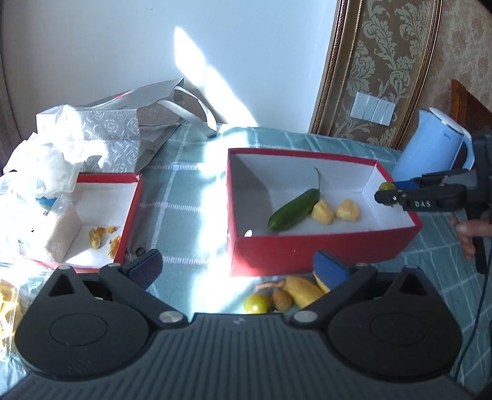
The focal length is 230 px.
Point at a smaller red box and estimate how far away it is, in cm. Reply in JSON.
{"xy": [105, 205], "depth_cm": 36.2}
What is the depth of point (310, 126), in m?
0.690
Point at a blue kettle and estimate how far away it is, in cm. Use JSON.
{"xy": [430, 144], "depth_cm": 39.3}
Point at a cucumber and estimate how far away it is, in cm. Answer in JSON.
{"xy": [293, 210], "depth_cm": 36.1}
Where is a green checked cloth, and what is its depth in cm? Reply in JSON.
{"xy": [184, 191], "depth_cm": 41.5}
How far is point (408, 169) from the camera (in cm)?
46.7
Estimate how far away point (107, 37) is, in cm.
51.5
